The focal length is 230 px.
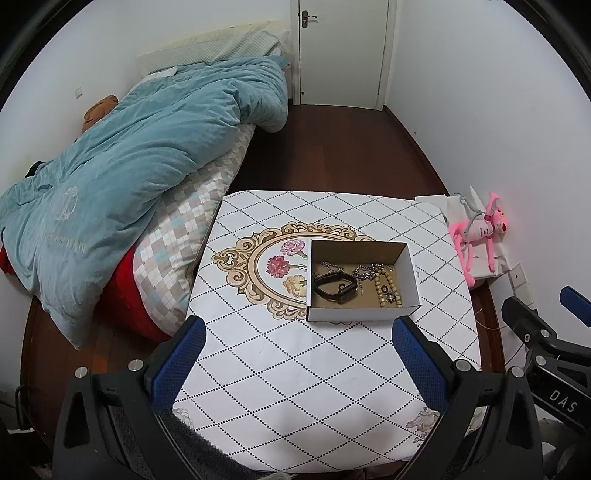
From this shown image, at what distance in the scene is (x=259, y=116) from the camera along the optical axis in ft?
2.616

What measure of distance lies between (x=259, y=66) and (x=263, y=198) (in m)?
1.237

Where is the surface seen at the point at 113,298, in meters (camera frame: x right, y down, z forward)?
(-0.428, 0.114, 0.388)

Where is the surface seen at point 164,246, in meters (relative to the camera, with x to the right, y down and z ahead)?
(-0.278, -0.008, 0.417)

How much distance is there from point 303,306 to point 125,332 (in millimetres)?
910

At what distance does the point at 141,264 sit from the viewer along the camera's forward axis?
0.380m

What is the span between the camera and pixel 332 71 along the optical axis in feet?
5.456

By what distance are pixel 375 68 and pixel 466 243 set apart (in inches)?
76.15

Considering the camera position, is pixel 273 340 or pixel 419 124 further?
pixel 419 124

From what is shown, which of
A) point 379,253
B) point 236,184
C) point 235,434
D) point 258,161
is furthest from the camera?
point 258,161

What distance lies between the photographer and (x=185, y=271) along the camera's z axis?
43.7 cm

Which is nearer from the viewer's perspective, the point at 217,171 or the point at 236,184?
the point at 217,171

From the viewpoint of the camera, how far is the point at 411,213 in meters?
0.506

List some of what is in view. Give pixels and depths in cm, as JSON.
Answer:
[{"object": "black watch", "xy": [334, 287], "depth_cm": 40.0}, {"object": "patterned table", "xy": [296, 388], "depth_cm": 30.3}, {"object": "white cardboard box", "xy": [355, 314], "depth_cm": 32.8}, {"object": "teal quilt", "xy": [140, 155], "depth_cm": 37.9}]

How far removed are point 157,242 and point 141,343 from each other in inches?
25.24

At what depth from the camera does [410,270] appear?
0.348 metres

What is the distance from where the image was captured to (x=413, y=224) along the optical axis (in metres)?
0.487

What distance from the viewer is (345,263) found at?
42.3 cm
